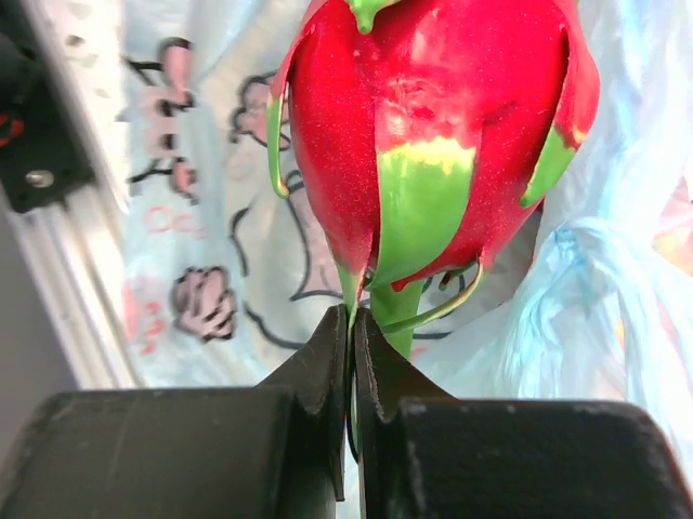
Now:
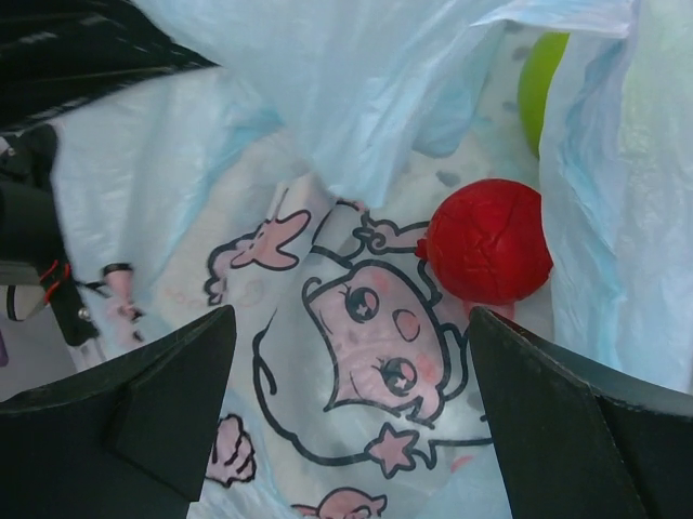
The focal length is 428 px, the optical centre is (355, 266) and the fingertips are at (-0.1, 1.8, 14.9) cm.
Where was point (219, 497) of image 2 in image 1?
[194, 352]
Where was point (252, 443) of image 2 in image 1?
[234, 303]
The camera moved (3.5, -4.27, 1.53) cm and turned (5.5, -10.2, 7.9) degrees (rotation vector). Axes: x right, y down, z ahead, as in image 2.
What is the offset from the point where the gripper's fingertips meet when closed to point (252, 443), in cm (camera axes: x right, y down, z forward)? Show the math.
Same point in image 1: (234, 303)
Lens distortion: small
With the camera's turn undone = (234, 303) rotated by (-5.5, 10.2, -7.9) degrees = (321, 354)
Parallax in y = 354 - 443 = -89 px
Pixels from centre = 354 - 266 = 88 px
Depth = (focal length * move down - pixels from centre * move ahead) / parallax = (428 * (-4.27) - 88 * 1.53) / (-89) = (-1827.56 - 134.64) / (-89) = -1962.2 / (-89) = 22.0 cm
Right of the camera = (x - centre x) * depth / focal length = (252 - 355) * 22.0 / 428 = -5.3 cm
Down from the camera = (y - centre y) * depth / focal length = (443 - 266) * 22.0 / 428 = 9.1 cm
Offset = (right, down, depth) - fingertips = (-5.3, 9.1, 22.0) - (-0.1, 1.8, 14.9) = (-5.2, 7.3, 7.1) cm
Between the fingers? no
